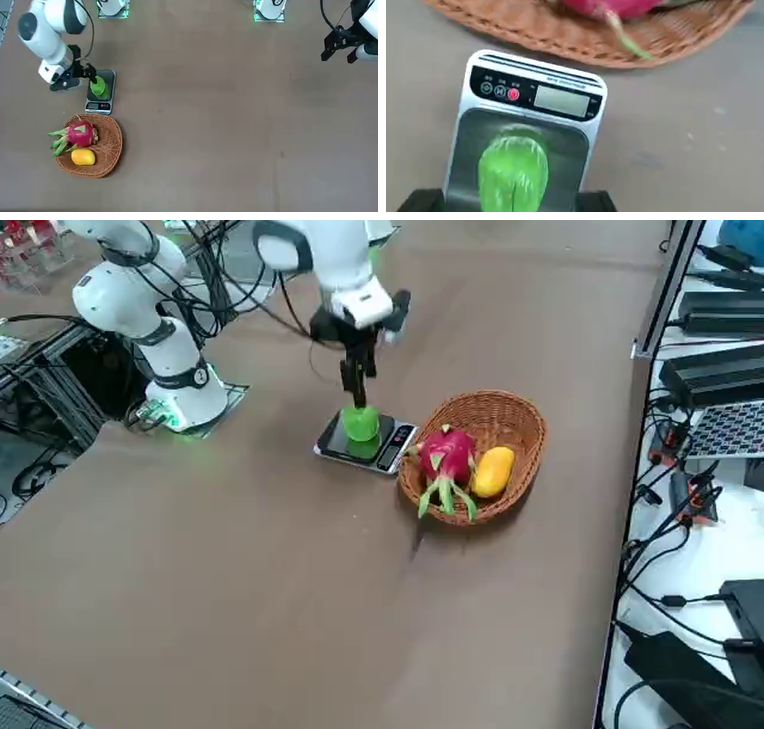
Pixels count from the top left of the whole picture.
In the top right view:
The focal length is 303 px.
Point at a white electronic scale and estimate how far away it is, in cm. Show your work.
Location: (462, 181)
Opposite edges: (455, 135), (587, 166)
Span in the image = √((587 − 455)² + (166 − 135)²) = 136 px
Physical span ≈ 14.3 cm
Distance = focal length × physical span ÷ span in the image = 303 × 14.3 ÷ 136 = 31.9 cm
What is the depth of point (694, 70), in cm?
32.5
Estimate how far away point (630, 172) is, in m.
0.34
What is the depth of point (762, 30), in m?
0.32
